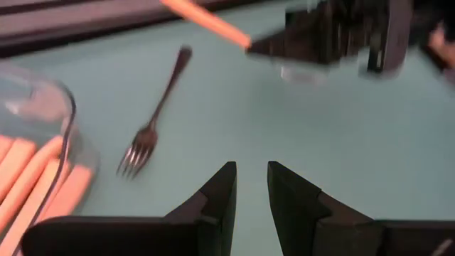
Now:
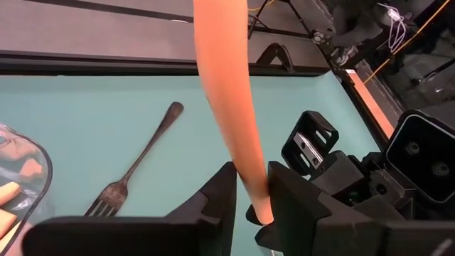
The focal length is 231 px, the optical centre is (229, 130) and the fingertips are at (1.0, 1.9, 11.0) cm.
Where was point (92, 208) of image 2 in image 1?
[129, 154]
